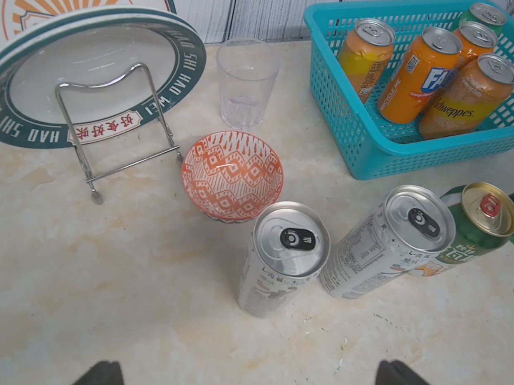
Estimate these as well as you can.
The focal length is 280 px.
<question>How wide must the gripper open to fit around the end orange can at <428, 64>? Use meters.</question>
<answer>0.058m</answer>
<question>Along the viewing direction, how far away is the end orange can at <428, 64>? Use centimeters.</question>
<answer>35.8cm</answer>
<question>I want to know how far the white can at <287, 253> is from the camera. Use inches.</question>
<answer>7.3in</answer>
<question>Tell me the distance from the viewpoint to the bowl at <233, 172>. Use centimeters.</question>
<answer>35.9cm</answer>
